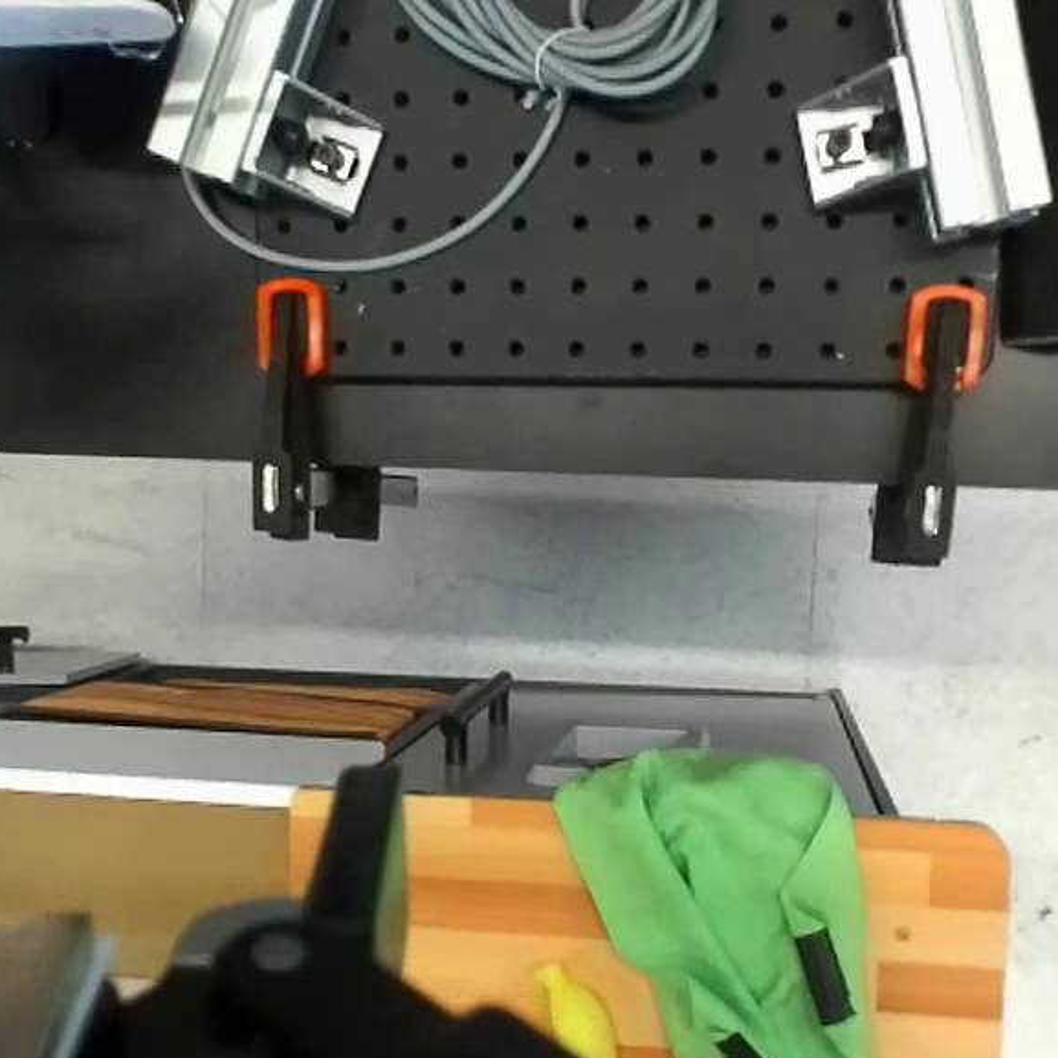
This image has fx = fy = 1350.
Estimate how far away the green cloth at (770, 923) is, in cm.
71.5
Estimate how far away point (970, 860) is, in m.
0.71
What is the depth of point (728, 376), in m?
0.55
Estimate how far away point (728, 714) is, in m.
1.15
